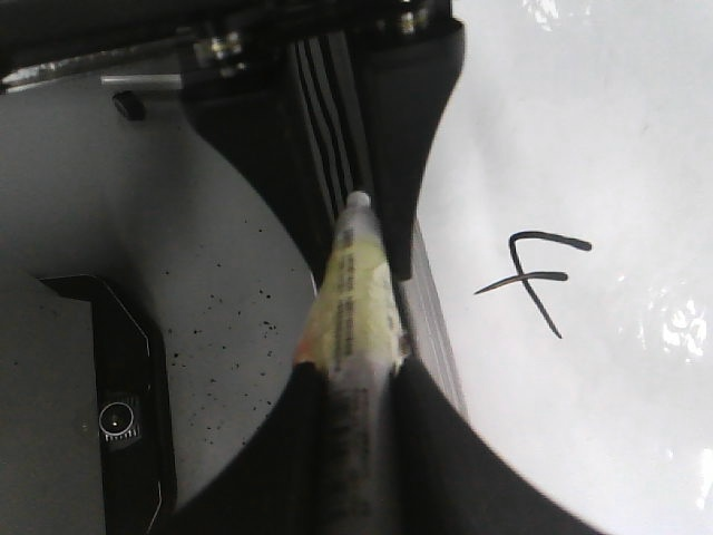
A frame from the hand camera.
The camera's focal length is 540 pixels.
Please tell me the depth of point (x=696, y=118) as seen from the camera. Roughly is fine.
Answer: 24cm
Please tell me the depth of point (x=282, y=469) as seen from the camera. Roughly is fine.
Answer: 7cm
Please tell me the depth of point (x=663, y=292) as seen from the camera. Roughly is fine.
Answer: 24cm
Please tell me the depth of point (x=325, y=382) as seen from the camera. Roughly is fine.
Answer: 10cm
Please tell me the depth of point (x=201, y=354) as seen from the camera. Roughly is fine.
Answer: 106cm
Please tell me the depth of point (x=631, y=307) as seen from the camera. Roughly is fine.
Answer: 24cm
